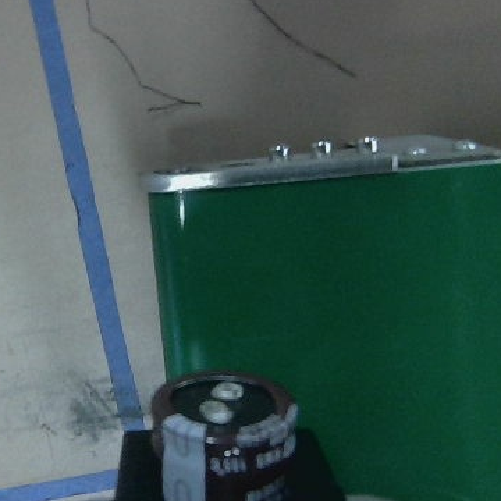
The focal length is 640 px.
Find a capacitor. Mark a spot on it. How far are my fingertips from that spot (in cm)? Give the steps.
Where the fingertips would meet: pixel (216, 470), depth ≈ 16.0 cm
Capacitor: pixel (223, 423), depth ≈ 13.3 cm
Forward = object depth − fingertip depth = 13.3 − 16.0 = -2.7 cm
Right of the fingertips ≈ -0.1 cm
Down from the fingertips ≈ -1.9 cm
Straight-line distance = √(forward² + right² + down²) = √((-2.7)² + (-0.1)² + (-1.9)²) = 3.3 cm
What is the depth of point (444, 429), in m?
0.218
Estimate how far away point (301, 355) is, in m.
0.215
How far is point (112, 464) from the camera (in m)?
0.304
